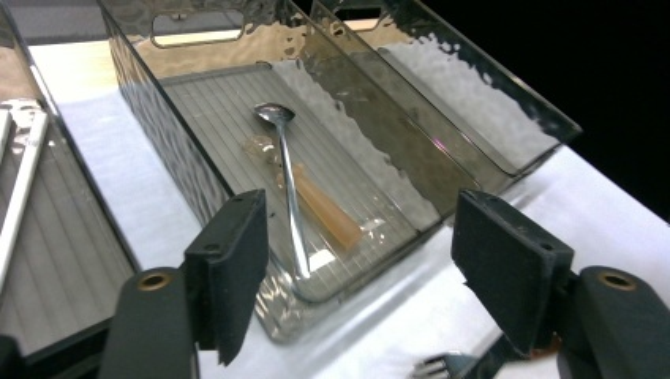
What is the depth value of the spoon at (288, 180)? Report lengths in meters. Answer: about 0.271 m
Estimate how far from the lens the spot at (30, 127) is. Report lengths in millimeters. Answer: about 239 mm
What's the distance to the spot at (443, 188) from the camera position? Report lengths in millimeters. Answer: about 254 mm
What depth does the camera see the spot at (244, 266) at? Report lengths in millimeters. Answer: about 78 mm
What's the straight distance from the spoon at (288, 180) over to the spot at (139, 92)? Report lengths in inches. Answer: about 4.8 in
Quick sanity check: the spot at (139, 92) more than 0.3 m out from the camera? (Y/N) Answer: N
